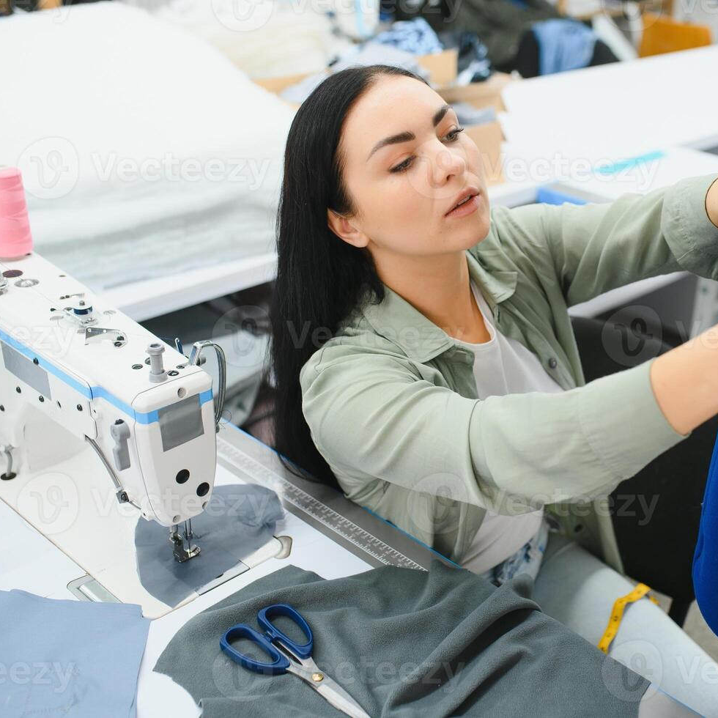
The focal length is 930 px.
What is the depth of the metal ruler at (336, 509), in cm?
123.6
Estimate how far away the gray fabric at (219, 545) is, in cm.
116.9
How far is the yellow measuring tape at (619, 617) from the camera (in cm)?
133.5
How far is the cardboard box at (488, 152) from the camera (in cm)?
212.9
